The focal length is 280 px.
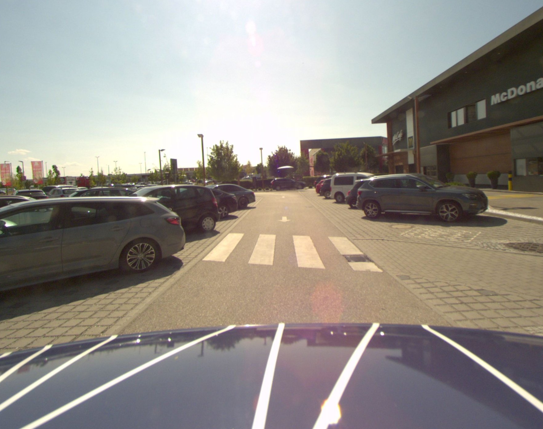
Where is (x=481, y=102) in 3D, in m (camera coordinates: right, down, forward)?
(15.85, -8.36, 19.59)

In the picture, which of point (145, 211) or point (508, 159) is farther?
point (508, 159)

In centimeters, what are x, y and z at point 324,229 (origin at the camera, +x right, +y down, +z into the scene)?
(187, 48, 987)

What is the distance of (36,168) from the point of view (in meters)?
49.3

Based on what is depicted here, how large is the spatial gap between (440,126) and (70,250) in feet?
95.5

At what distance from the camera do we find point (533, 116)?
50.4 ft

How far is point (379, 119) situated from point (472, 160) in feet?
55.3

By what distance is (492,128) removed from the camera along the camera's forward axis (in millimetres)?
16471

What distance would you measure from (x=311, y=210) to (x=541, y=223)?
9.28 meters

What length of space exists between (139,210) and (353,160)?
1581 inches

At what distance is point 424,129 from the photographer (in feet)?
90.6

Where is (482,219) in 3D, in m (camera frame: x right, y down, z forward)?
(7.21, 0.15, 9.33)

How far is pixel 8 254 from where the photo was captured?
4146mm

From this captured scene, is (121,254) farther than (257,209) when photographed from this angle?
No

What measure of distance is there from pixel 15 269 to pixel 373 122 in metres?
41.0

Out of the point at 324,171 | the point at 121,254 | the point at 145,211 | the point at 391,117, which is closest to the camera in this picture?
the point at 121,254

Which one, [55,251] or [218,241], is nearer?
[55,251]

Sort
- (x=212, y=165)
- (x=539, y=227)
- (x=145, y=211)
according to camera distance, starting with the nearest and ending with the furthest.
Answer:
(x=145, y=211) → (x=539, y=227) → (x=212, y=165)

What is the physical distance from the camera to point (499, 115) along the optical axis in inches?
700

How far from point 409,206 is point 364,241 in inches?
109

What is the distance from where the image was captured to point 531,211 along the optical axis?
406 inches

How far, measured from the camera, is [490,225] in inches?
332

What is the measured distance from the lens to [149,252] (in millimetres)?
5338
